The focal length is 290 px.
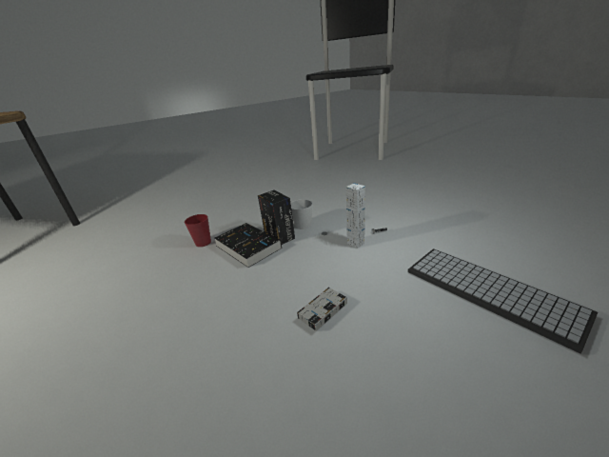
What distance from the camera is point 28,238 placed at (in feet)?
3.904

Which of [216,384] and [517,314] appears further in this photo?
[517,314]

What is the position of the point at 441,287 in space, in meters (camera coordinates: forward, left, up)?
(0.722, -0.337, -0.145)

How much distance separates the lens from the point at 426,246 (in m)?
0.886

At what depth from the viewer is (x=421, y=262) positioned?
2.604 feet

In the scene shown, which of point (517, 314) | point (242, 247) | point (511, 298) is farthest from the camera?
point (242, 247)

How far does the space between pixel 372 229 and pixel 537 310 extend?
1.545 ft

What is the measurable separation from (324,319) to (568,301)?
53.0cm

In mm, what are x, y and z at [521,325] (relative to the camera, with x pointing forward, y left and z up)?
(603, -449, -199)

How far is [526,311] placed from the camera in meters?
0.617

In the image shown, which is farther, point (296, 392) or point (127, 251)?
point (127, 251)

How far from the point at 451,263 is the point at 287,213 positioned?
492mm

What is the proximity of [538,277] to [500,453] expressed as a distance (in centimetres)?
47.1

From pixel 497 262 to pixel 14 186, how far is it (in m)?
2.653

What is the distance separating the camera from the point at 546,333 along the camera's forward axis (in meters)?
0.572

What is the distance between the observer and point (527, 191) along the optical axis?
1139 millimetres

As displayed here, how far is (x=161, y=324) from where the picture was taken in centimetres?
70.6

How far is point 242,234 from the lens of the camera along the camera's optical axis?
3.236 ft

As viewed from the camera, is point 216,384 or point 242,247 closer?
point 216,384

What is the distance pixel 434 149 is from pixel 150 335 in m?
1.694

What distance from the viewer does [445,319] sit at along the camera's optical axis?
0.640 m

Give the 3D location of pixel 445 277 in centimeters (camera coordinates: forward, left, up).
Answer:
(73.4, -35.5, -12.3)

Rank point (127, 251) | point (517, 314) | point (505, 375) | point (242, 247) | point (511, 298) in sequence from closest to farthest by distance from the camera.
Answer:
point (505, 375), point (517, 314), point (511, 298), point (242, 247), point (127, 251)
